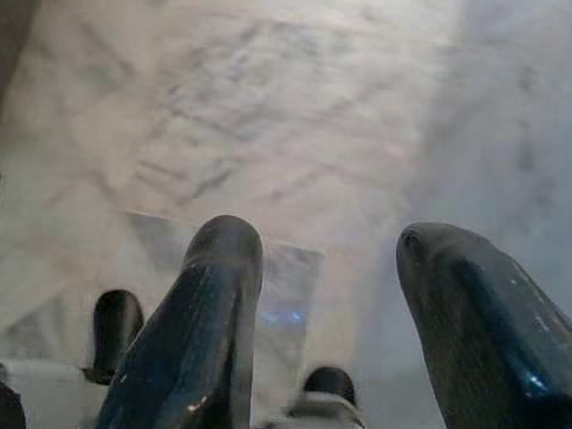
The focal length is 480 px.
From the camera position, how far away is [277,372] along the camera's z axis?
2.096 feet

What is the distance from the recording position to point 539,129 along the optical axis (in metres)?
0.645

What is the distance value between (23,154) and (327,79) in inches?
18.55

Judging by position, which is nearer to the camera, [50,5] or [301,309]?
[301,309]

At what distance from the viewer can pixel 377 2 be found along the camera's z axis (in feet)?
2.233

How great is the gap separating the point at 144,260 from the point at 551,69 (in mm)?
613

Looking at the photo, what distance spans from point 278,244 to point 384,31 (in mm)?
334

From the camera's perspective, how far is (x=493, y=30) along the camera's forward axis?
664mm

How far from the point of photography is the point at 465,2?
0.671 m

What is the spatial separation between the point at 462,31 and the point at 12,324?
76.2 centimetres

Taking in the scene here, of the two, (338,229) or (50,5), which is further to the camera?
(50,5)

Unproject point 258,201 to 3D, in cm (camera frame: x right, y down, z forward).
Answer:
(-3.9, -1.7, 66.6)

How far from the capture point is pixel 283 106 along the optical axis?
2.219ft

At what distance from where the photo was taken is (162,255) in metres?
0.667

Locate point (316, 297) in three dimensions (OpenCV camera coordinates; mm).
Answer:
(40, 112, 646)

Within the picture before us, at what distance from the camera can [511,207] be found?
25.10 inches

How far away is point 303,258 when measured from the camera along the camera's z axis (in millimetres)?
653

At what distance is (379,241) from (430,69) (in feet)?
0.816

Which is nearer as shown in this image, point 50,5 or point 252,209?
point 252,209

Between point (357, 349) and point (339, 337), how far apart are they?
0.027 m

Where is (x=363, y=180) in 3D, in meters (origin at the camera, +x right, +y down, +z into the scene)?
(0.105, -0.046, 0.658)
